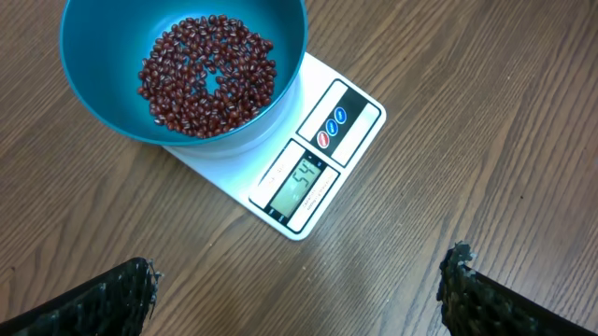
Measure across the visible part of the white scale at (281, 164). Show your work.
Actual size ~ 15.1 cm
Edges: (232, 196), (327, 66)
Size in pixels = sqrt((327 - 232)**2 + (196 - 66)**2) = 161 px
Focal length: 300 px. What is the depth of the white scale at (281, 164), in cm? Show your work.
Depth = focal length * actual size / size in pixels = 300 * 15.1 / 161 = 28.1 cm
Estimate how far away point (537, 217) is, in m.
0.289
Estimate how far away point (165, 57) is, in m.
0.263
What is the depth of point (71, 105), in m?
0.299
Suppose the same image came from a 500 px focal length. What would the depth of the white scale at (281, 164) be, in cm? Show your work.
Depth = focal length * actual size / size in pixels = 500 * 15.1 / 161 = 46.9 cm
